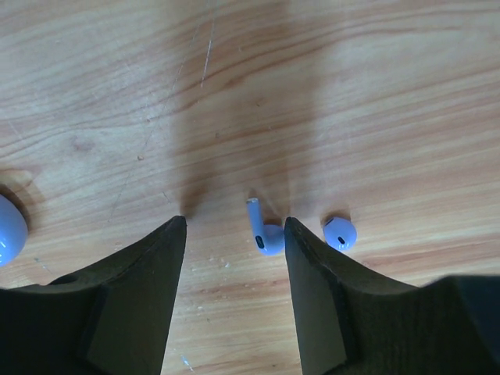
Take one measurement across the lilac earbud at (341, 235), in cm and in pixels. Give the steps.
Actual size: about 1.6 cm
Endpoints: (328, 221), (351, 245)
Size in the image = sqrt((351 - 328)^2 + (245 - 221)^2) = 33 px
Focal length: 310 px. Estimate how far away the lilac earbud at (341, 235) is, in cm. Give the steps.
Distance = focal length * actual size / size in the image = 310 * 1.6 / 33 = 15.0 cm
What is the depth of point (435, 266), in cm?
17.7
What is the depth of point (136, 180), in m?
0.14
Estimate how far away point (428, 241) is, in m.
0.17
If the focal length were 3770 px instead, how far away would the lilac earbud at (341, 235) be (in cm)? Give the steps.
Distance = focal length * actual size / size in the image = 3770 * 1.6 / 33 = 182.8 cm
